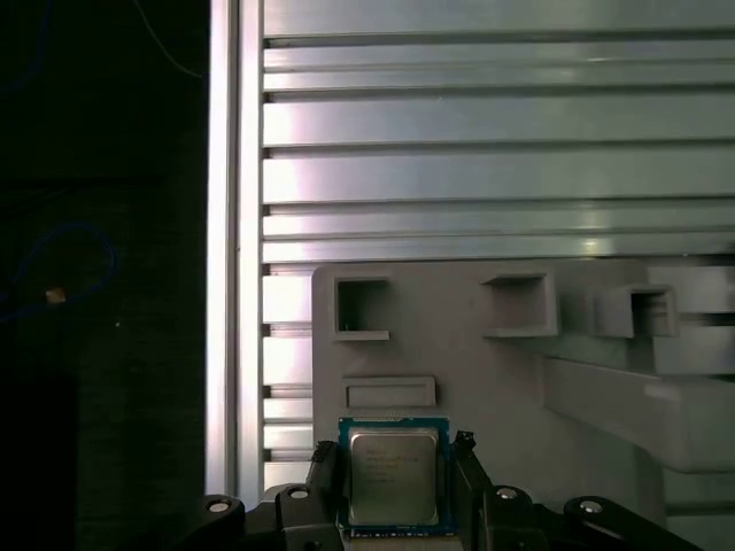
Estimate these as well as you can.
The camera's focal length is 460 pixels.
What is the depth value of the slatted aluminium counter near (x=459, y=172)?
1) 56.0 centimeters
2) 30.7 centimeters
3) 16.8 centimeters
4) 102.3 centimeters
2)
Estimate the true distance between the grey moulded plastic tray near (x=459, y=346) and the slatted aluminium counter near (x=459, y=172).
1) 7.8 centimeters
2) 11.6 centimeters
2)
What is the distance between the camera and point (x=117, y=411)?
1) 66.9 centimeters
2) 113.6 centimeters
2)
